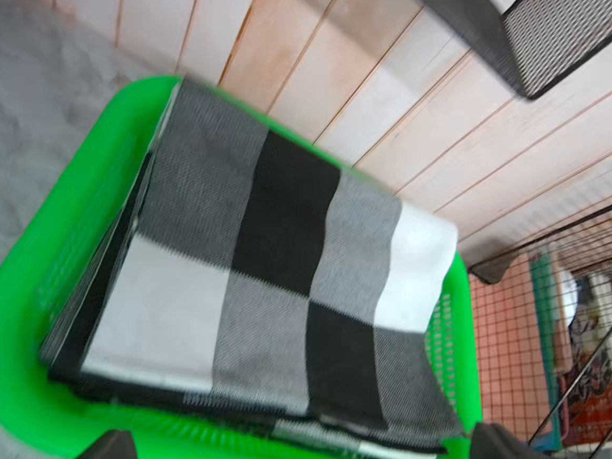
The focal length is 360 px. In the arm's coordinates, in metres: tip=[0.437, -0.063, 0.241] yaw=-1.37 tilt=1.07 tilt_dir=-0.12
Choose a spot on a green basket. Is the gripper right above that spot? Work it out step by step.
Green basket: at (186, 448)
Spot straight below the gripper: (181, 443)
Offset right in the picture ≈ 0.004 m
Offset up in the picture ≈ -0.003 m
Picture right, in the arm's axes = (cos(yaw), sin(yaw)) = (cos(-1.37), sin(-1.37)) = (0.199, -0.980)
Picture up, in the arm's axes = (-sin(yaw), cos(yaw)) = (0.980, 0.199)
Move = offset right × picture right + offset up × picture up = 0.004 × (0.199, -0.980) + (-0.003) × (0.980, 0.199) = (-0.002, -0.005) m
Goal = tip + move = (0.437, -0.063) + (-0.002, -0.005) = (0.435, -0.068) m
Distance to move = √((-0.002)² + (-0.005)²) = 0.005 m
Lined up (within 0.02 m)? 0.005 < 0.02, so yes
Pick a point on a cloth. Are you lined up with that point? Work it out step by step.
Cloth: at (264, 292)
Spot straight below the gripper: (181, 443)
Offset right in the picture ≈ 0.058 m
Offset up in the picture ≈ 0.105 m
Picture right, in the arm's axes = (cos(yaw), sin(yaw)) = (cos(-1.37), sin(-1.37)) = (0.199, -0.980)
Picture up, in the arm's axes = (-sin(yaw), cos(yaw)) = (0.980, 0.199)
Move = offset right × picture right + offset up × picture up = 0.058 × (0.199, -0.980) + 0.105 × (0.980, 0.199) = (0.114, -0.036) m
Goal = tip + move = (0.437, -0.063) + (0.114, -0.036) = (0.551, -0.099) m
Distance to move = √(0.114² + (-0.036)²) = 0.120 m
Lined up (within 0.02 m)? 0.120 ≥ 0.02, so no
